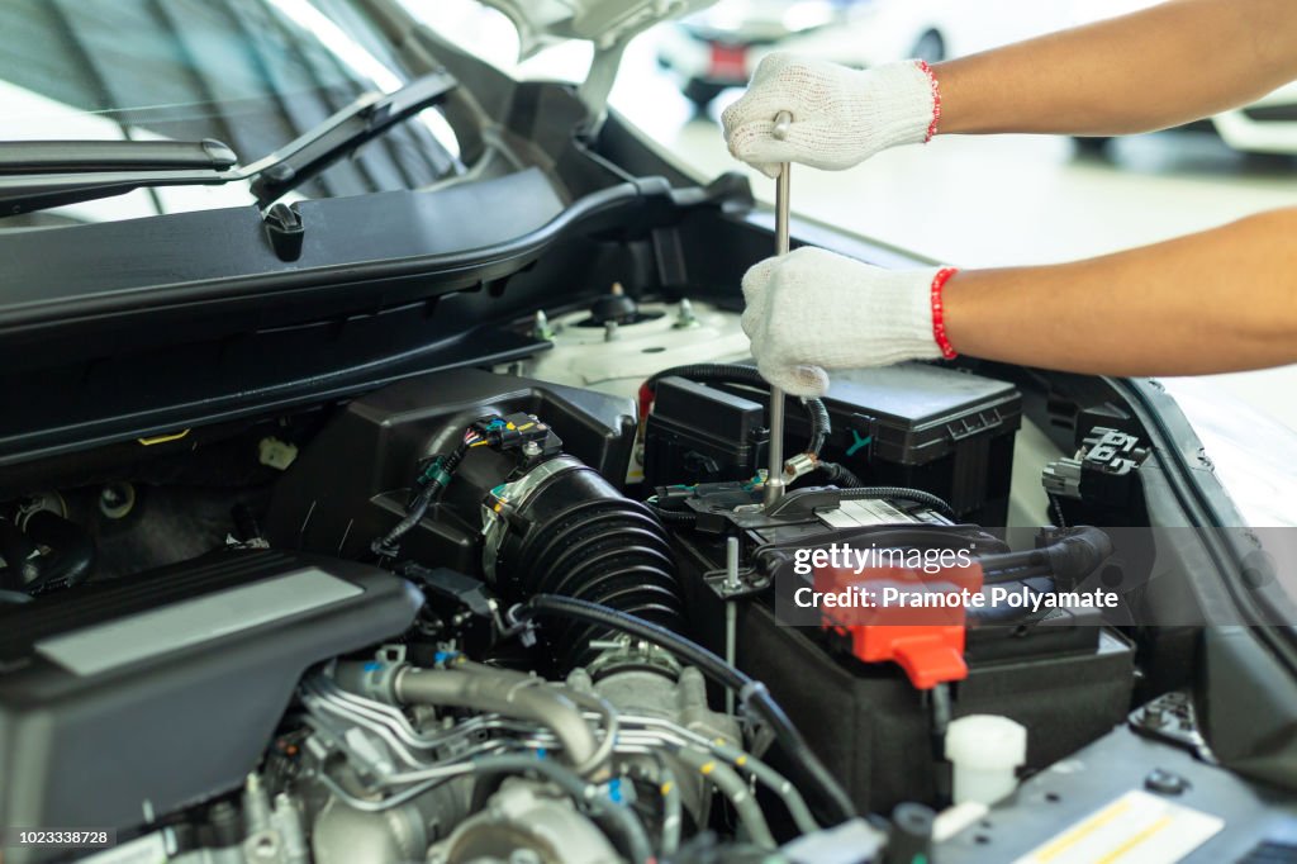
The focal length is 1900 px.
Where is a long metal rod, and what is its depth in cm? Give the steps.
Position in the image: (777, 392)
Edge pixels: (769, 504), (785, 112)
Size in pixels = √((785 - 769)² + (504 - 112)²) = 392 px
True size ≈ 23.6 cm
Depth = focal length × true size / size in pixels = 1900 × 23.6 / 392 = 114.4 cm
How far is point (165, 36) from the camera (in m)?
1.28
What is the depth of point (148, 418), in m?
1.12
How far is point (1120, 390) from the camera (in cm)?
127.2
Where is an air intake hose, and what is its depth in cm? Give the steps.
Position in the image: (582, 551)
Edge pixels: (498, 492), (683, 625)
Size in pixels = √((683 - 498)² + (625 - 492)²) = 228 px
True size ≈ 13.1 cm
Depth = focal length × true size / size in pixels = 1900 × 13.1 / 228 = 109.2 cm
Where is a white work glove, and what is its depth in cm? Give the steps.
Position in the image: (830, 112)
Edge pixels: (721, 122), (939, 101)
Size in pixels = √((939 - 721)² + (122 - 101)²) = 219 px
True size ≈ 13.4 cm
Depth = focal length × true size / size in pixels = 1900 × 13.4 / 219 = 116.3 cm
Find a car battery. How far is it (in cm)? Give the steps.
Position in the image: (885, 696)
Edge pixels: (684, 583), (1116, 722)
Size in pixels = √((1116 - 684)² + (722 - 583)²) = 454 px
True size ≈ 24.4 cm
Depth = focal length × true size / size in pixels = 1900 × 24.4 / 454 = 102.1 cm
